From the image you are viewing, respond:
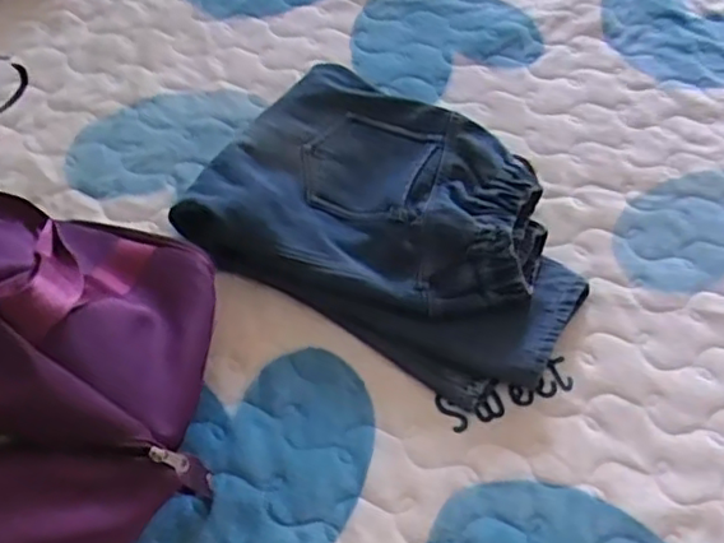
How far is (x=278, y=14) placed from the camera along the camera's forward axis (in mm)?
970

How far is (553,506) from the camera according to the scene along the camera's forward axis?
2.079 ft

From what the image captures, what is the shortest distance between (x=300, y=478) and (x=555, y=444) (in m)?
0.230

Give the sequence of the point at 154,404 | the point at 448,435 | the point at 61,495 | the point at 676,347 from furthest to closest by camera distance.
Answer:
the point at 676,347, the point at 448,435, the point at 154,404, the point at 61,495

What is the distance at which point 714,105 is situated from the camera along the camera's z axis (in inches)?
36.76

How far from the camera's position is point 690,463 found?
0.666 meters

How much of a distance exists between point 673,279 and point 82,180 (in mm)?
628

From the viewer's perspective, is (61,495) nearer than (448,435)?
Yes

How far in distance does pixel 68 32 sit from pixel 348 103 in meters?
0.369

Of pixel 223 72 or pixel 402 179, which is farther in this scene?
pixel 223 72

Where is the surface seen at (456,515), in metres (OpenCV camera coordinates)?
(0.080, 0.205, 0.624)

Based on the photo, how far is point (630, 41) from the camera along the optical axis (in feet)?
3.258

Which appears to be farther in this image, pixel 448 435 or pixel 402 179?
pixel 402 179

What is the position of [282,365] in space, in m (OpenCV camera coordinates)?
(-0.073, 0.086, 0.684)

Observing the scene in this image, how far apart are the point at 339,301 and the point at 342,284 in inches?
0.68

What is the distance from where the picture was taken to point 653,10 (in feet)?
3.391

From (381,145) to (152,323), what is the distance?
12.83 inches

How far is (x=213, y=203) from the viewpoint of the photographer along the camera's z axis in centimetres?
70.1

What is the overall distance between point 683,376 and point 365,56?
1.736ft

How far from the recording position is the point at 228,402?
669 mm

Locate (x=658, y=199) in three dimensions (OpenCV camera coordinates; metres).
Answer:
(0.337, -0.082, 0.846)

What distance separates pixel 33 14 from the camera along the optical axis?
919 millimetres

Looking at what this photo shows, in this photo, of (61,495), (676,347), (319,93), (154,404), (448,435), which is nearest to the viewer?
(61,495)
